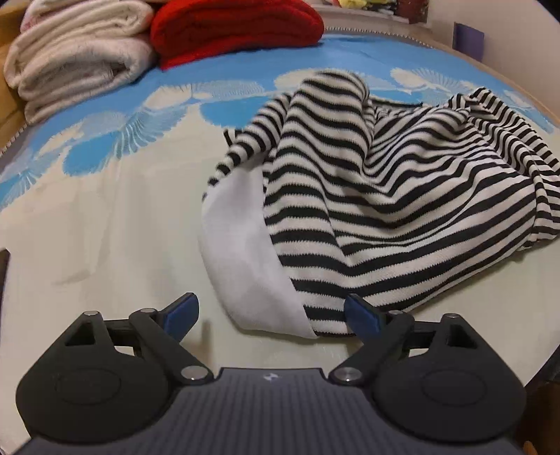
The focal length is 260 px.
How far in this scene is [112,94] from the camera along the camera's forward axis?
1.979ft

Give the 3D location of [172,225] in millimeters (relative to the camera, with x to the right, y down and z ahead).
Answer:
(-99, -9, 239)

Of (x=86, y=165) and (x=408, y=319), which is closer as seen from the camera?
(x=408, y=319)

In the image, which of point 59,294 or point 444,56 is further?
point 444,56

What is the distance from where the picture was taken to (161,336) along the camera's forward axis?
0.248ft

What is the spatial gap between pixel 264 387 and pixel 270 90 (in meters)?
0.514

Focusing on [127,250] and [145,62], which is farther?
[145,62]

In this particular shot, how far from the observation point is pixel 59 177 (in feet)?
1.090

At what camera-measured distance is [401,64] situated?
62.1cm

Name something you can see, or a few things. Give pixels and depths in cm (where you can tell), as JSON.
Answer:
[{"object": "crumpled black-and-white striped garment", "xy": [402, 195]}, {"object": "bed", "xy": [104, 217], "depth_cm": 25.5}, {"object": "folded red knit", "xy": [238, 27], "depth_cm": 63.5}]

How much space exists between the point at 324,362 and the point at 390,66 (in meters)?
0.796

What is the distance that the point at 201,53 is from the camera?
2.222 feet

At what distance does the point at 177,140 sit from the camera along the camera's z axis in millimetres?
348

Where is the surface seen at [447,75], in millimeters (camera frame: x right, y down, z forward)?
(582, -536, 608)

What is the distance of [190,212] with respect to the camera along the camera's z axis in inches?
9.79

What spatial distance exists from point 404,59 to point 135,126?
34.34 inches

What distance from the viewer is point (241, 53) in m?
0.694

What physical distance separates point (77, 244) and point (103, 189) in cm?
9.1
